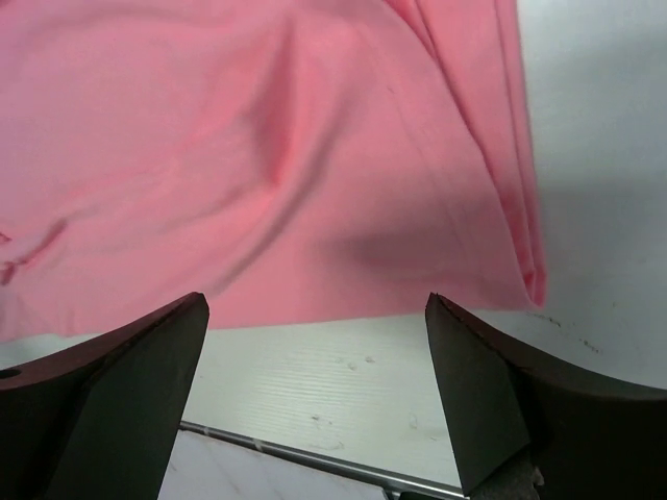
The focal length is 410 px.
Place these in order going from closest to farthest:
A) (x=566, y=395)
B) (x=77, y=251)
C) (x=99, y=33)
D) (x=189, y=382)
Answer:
1. (x=566, y=395)
2. (x=189, y=382)
3. (x=99, y=33)
4. (x=77, y=251)

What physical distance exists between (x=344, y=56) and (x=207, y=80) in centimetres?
7.3

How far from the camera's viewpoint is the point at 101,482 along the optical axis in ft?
0.27

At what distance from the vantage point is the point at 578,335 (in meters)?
0.18

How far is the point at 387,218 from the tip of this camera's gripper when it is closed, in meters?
0.06

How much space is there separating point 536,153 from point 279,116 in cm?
11.0

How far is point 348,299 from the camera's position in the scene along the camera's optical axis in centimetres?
22.7

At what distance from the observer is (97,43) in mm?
213

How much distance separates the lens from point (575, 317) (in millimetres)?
177

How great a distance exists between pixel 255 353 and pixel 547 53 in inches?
9.63

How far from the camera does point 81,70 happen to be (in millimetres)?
227

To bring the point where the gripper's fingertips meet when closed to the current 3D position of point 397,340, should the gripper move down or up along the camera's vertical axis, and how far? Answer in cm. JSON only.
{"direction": "down", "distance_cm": 3.0}

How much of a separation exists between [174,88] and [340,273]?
5.04 inches

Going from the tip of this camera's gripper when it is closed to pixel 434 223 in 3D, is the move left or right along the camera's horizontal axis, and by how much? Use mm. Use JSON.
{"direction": "right", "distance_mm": 51}

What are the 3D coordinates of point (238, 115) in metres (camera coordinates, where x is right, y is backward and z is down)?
(-0.047, -0.198, -0.069)

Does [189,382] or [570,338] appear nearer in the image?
[189,382]

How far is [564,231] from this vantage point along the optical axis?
6.35 inches

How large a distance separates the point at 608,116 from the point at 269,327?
0.701 feet

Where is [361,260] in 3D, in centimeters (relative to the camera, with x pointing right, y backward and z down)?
(1.4, -21.0, 0.2)

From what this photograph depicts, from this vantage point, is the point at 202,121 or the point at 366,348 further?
the point at 366,348

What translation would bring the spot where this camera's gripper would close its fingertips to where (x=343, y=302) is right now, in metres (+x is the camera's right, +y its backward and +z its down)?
(0.012, -0.081, 0.010)

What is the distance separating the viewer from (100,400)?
0.08m

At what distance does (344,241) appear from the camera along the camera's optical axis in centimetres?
20.9

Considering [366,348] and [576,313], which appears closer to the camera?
[576,313]

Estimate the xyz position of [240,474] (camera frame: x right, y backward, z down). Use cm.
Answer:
(-9.2, -39.8, 21.5)

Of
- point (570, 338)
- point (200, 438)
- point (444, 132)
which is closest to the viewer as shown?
point (444, 132)

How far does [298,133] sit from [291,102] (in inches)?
0.56
